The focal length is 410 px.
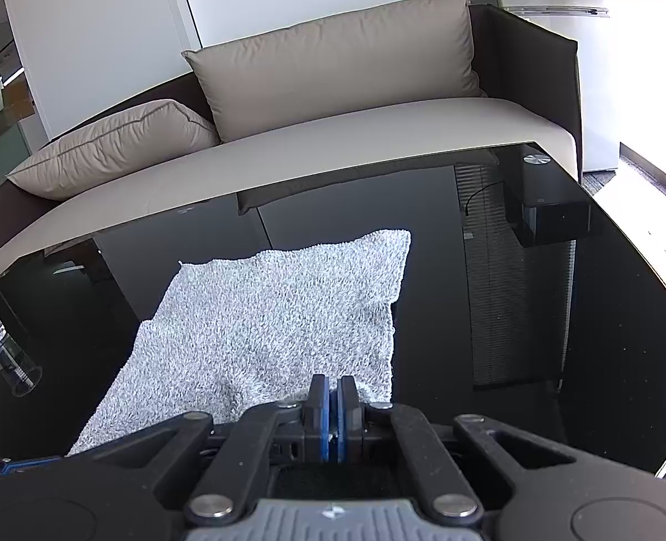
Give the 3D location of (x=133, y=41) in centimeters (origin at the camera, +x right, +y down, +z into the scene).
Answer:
(-89.8, -104.3, 150.1)

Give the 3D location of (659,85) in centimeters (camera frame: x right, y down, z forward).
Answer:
(118.5, -69.4, 104.2)

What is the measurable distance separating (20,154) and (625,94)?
4556 millimetres

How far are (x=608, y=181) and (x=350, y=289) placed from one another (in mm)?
1541

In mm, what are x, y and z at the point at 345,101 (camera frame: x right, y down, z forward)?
(39, -548, 1268)

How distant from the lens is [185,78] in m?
1.449

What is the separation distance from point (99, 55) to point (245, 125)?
970 millimetres

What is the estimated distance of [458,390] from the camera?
9.45 inches

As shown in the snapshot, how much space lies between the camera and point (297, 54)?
120.8cm

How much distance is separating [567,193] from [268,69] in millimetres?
1115

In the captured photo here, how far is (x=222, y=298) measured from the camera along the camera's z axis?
0.397m

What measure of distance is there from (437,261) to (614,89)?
154.4 centimetres

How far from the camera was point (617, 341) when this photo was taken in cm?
23.0

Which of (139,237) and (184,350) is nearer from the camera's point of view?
(184,350)

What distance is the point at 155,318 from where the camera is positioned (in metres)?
0.404

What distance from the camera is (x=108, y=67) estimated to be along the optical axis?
157.2 centimetres

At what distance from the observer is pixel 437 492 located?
58mm

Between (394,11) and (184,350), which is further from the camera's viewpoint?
(394,11)

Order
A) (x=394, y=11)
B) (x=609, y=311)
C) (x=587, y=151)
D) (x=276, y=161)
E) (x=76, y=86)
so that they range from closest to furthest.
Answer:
(x=609, y=311)
(x=276, y=161)
(x=394, y=11)
(x=587, y=151)
(x=76, y=86)

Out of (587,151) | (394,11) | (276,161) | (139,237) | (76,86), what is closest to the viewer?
(139,237)

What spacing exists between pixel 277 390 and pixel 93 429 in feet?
0.544

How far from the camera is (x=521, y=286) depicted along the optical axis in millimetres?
305
